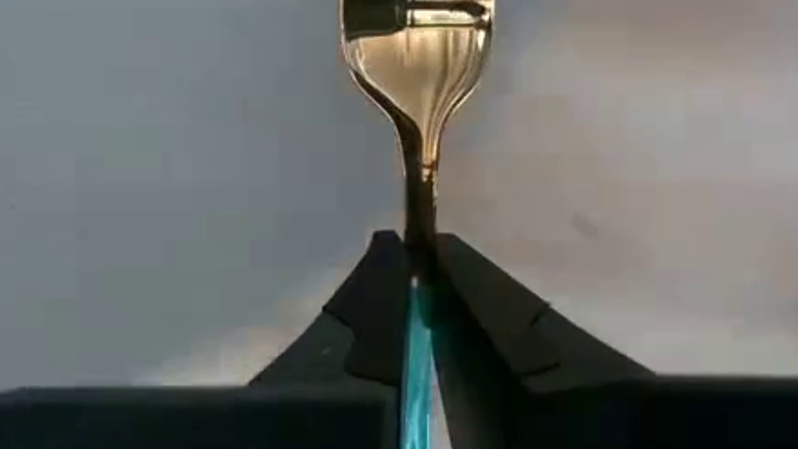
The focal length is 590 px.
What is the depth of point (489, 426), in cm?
6.6
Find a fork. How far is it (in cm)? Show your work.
Position in the image: (415, 8)
Endpoints: (342, 46), (486, 57)
Apparent span = √((486 − 342)² + (57 − 46)²) = 144 px
True span ≈ 2.4 cm
Depth = focal length × true span / apparent span = 590 × 2.4 / 144 = 9.8 cm
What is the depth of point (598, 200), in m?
0.142
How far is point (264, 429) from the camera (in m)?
0.035
